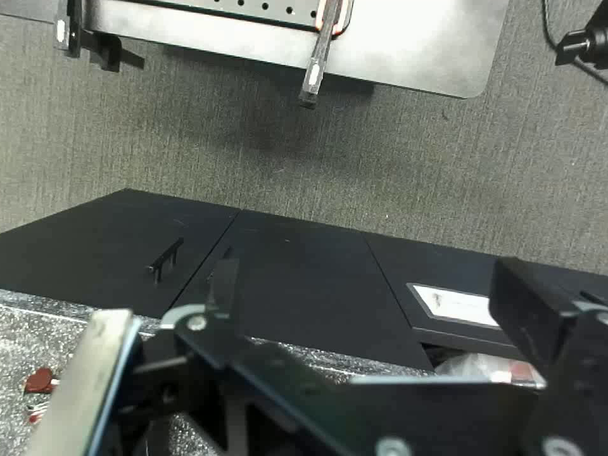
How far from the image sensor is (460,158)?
1.27m

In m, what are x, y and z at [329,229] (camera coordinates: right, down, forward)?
(0.061, 0.004, 1.118)

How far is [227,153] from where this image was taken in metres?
1.27

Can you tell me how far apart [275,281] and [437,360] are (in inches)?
9.90

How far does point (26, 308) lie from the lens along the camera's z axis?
1.514 ft

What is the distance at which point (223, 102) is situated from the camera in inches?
48.95

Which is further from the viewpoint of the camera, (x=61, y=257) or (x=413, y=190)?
(x=413, y=190)

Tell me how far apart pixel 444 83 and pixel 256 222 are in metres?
0.61

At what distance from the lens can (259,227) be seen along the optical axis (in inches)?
39.84

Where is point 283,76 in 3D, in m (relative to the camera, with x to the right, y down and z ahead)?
(-0.055, -0.401, 1.227)

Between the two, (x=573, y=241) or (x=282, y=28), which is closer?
(x=282, y=28)

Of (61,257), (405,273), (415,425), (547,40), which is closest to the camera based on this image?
(415,425)

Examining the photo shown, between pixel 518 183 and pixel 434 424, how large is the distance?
1.33m

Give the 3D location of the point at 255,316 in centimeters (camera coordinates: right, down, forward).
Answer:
(-5.9, 10.8, 55.9)

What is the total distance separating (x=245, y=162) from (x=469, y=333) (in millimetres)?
816

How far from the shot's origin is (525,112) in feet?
4.07

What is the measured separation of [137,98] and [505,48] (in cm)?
97.0

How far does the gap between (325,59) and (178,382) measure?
0.45 m

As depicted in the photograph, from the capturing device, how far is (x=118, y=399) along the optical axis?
8.7 cm

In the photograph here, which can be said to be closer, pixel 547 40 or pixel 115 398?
pixel 115 398

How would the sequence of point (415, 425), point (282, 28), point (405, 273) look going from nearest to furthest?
1. point (415, 425)
2. point (282, 28)
3. point (405, 273)

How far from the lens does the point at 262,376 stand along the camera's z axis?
86 millimetres

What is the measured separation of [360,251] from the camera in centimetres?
95.6
